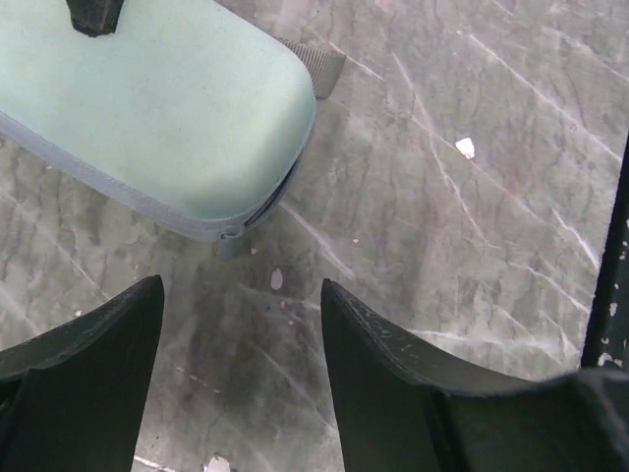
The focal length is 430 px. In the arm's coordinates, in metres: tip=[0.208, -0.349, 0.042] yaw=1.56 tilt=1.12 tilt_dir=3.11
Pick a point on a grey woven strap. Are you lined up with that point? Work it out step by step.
Grey woven strap: at (324, 61)
Where the gripper would land if it went straight down: (240, 296)
Error right in the picture ~ 0.037 m
Error up in the picture ~ 0.109 m
Picture right, in the arm's axes = (cos(yaw), sin(yaw)) = (cos(1.56), sin(1.56)) = (0.011, 1.000)
Picture up, in the arm's axes = (-sin(yaw), cos(yaw)) = (-1.000, 0.011)
Move = error right * picture right + error up * picture up = 0.037 * (0.011, 1.000) + 0.109 * (-1.000, 0.011) = (-0.109, 0.038) m
Target = tip + move = (0.208, -0.349) + (-0.109, 0.038) = (0.099, -0.311) m
Distance to move = sqrt((-0.109)**2 + 0.038**2) = 0.115 m
Lined up (within 0.02 m)? 0.115 >= 0.02, so no
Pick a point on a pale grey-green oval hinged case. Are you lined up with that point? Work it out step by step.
Pale grey-green oval hinged case: at (162, 108)
Where the gripper would land if it went straight down: (240, 296)
Error right in the picture ~ -0.026 m
Error up in the picture ~ 0.054 m
Picture right, in the arm's axes = (cos(yaw), sin(yaw)) = (cos(1.56), sin(1.56)) = (0.011, 1.000)
Picture up, in the arm's axes = (-sin(yaw), cos(yaw)) = (-1.000, 0.011)
Move = error right * picture right + error up * picture up = -0.026 * (0.011, 1.000) + 0.054 * (-1.000, 0.011) = (-0.054, -0.025) m
Target = tip + move = (0.208, -0.349) + (-0.054, -0.025) = (0.154, -0.374) m
Distance to move = sqrt((-0.054)**2 + (-0.025)**2) = 0.060 m
Lined up (within 0.02 m)? 0.060 >= 0.02, so no
